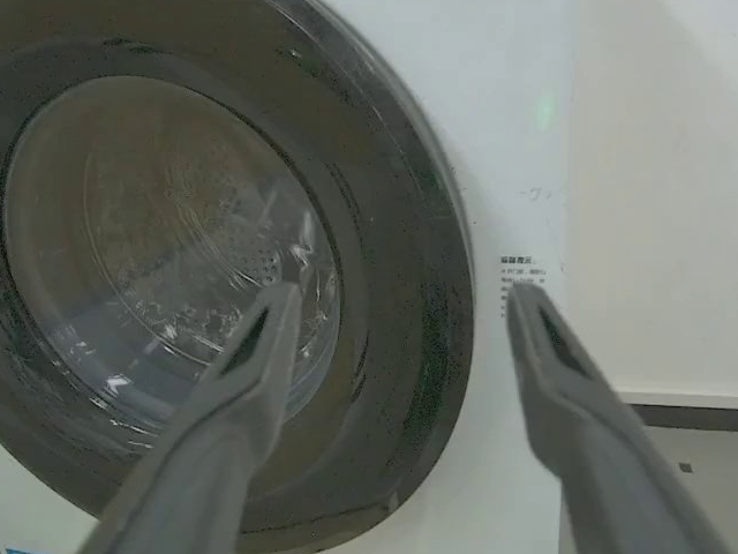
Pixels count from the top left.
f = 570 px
1. the spot at pixel (216, 162) vs the spot at pixel (439, 215), which is further away
Tell me briefly.
Probably the spot at pixel (216, 162).
2. Where along the depth axis is the spot at pixel (511, 526), counting from the camera, in centimetres? Answer in a sentence.
That's 45.5 centimeters.
3. Which of the spot at pixel (582, 284) or the spot at pixel (519, 470) is the shorter distance from the camera? Answer in a sentence.
The spot at pixel (519, 470) is in front.
4. camera to the spot at pixel (394, 201) distance pls
Use centimetres. Tell me briefly.
34.2 centimeters or so.
5. Can you tell how far the spot at pixel (659, 425) is from the camera, in centimetres? Tell me briefly.
Roughly 92.7 centimeters from the viewpoint.
